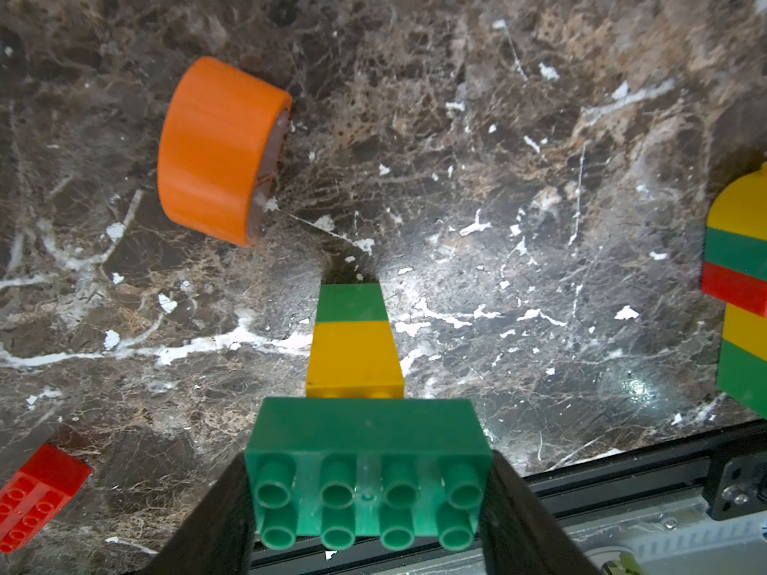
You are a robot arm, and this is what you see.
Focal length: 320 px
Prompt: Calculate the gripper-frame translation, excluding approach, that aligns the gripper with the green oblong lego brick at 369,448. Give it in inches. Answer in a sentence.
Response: You'd go 0.0 in to the right and 0.7 in up.

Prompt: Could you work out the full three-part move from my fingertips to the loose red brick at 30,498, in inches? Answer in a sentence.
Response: I'd say 7.7 in to the left, 3.9 in down and 2.1 in forward.

